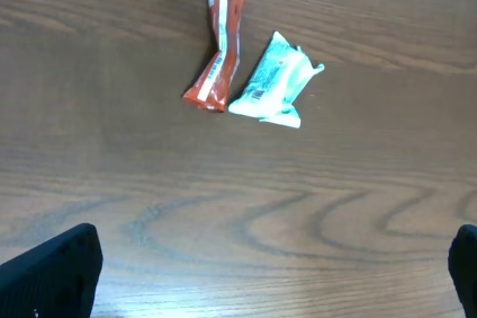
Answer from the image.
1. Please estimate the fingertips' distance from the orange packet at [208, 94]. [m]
That's about 0.350m.
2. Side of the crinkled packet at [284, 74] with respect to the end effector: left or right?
Right for the crinkled packet at [284, 74].
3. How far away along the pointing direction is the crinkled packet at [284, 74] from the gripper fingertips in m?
0.351m in the pointing direction.
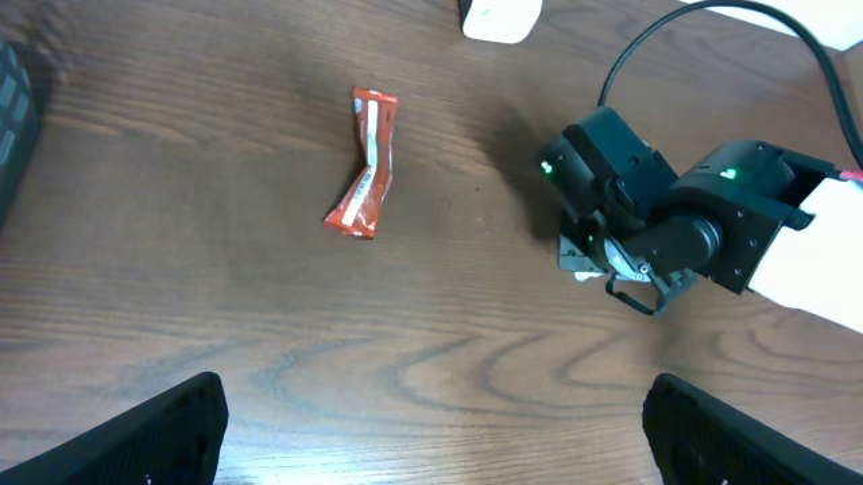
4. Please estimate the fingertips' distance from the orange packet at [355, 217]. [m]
That's about 0.350m.
